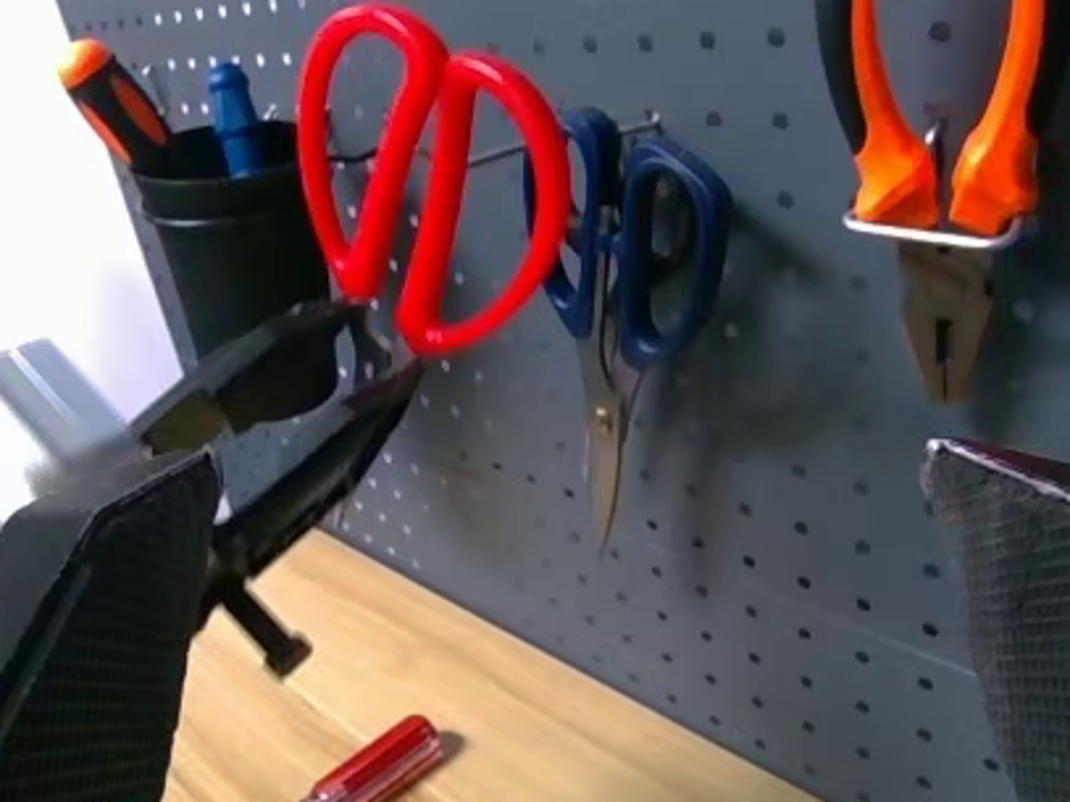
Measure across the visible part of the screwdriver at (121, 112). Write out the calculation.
Physical size ≈ 6.0 cm
Edge pixels: (68, 47), (169, 172)
Size in the image = √((169 - 68)² + (172 - 47)²) = 161 px
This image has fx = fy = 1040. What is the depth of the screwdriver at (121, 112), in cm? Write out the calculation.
Depth = focal length × physical size / size in the image = 1040 × 6.0 / 161 = 38.8 cm
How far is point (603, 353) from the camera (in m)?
0.383
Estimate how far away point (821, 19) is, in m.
0.251
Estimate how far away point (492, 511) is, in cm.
55.5
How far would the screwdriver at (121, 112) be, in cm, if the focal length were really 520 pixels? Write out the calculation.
Depth = focal length × physical size / size in the image = 520 × 6.0 / 161 = 19.4 cm
